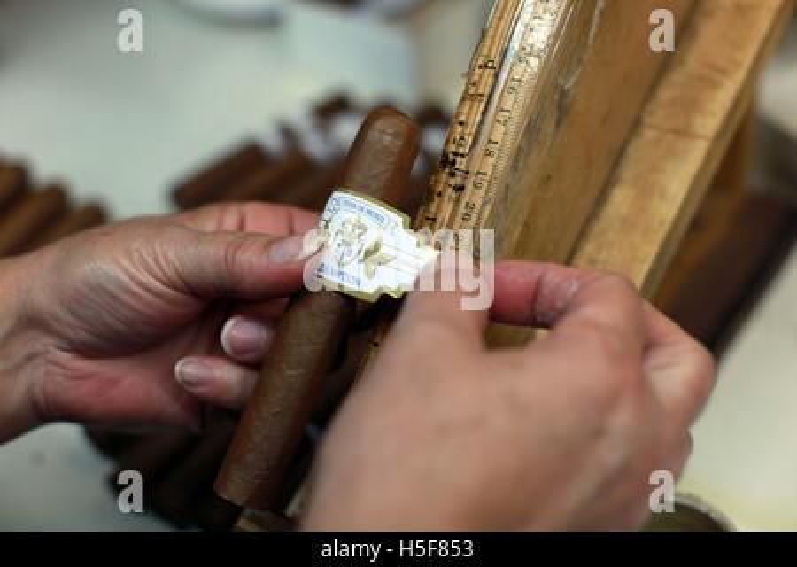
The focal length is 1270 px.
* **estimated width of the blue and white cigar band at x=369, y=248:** 2.9 cm
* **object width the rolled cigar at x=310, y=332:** 1.9 cm
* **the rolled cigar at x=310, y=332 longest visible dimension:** 12.7 cm
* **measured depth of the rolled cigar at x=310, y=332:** 38.1 cm
